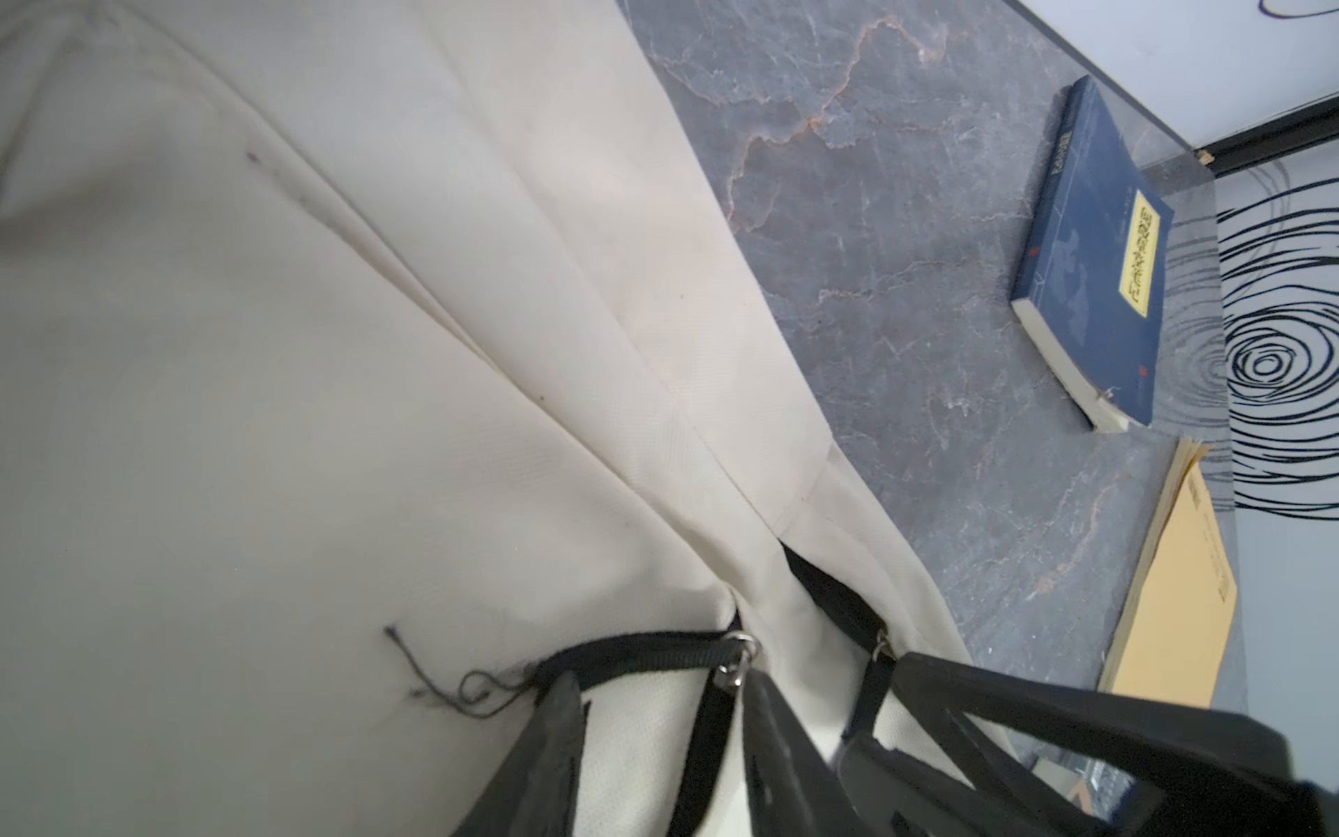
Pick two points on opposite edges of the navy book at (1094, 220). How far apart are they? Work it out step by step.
True size ≈ 19.5 cm
Edges: (1077, 402), (1106, 109)
Size in the image = √((1106 − 1077)² + (402 − 109)²) = 294 px
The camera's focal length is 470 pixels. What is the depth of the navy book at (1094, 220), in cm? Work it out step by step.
Depth = focal length × true size / size in the image = 470 × 19.5 / 294 = 31.2 cm
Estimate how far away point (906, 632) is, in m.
0.155
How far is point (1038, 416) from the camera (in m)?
0.279
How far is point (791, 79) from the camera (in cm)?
18.6
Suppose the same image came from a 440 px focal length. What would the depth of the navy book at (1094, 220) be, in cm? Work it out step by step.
Depth = focal length × true size / size in the image = 440 × 19.5 / 294 = 29.2 cm
